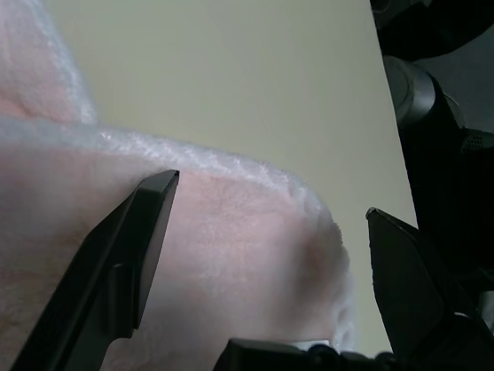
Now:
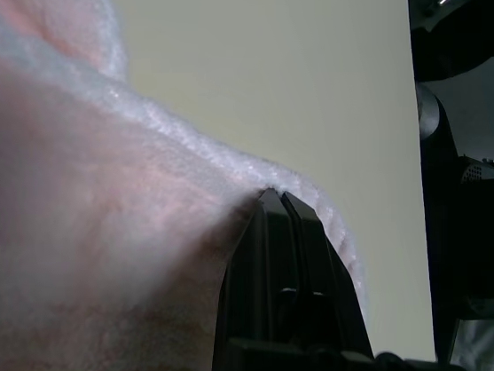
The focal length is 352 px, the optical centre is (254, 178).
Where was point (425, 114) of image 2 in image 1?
[418, 93]
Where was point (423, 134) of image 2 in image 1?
[418, 114]
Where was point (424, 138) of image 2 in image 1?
[419, 117]
